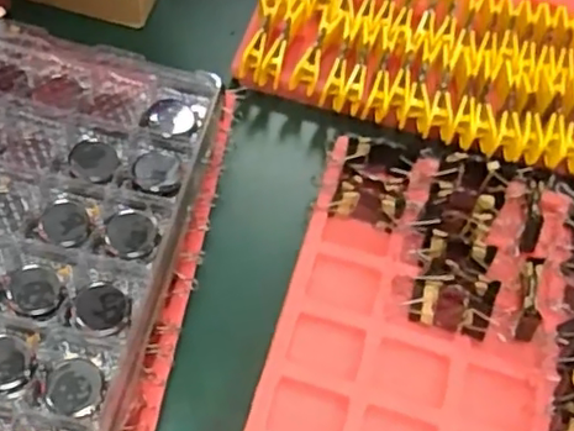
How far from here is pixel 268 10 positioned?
2.858 ft

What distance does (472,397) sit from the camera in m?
0.670

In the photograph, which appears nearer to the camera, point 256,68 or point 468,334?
point 468,334

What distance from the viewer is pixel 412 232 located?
75.0cm

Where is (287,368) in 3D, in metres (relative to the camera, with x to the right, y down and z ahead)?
(-0.001, 0.139, 0.657)

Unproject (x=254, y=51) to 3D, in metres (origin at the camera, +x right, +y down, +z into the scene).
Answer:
(-0.039, -0.174, 0.836)

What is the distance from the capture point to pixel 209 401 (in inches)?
25.48

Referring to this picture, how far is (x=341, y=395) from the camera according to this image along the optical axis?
65.0 cm

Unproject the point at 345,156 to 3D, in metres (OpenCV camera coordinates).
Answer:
(0.056, -0.057, 0.791)

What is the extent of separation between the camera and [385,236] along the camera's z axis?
2.503 feet

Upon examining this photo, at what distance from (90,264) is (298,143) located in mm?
353

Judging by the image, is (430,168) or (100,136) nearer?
(100,136)

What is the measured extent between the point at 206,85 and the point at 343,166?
168mm

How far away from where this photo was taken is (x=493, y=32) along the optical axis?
89.6 centimetres

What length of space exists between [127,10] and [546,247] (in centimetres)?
53.9

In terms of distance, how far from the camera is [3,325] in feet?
1.789

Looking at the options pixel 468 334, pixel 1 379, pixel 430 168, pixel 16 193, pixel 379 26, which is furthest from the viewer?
pixel 379 26

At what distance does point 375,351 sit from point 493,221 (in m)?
0.178

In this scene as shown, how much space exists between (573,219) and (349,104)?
0.258m

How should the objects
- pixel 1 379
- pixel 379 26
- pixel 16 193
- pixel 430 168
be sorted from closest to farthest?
pixel 1 379, pixel 16 193, pixel 430 168, pixel 379 26

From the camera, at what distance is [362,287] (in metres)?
0.717

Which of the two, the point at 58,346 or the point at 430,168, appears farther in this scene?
the point at 430,168

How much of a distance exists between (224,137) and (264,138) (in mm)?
113
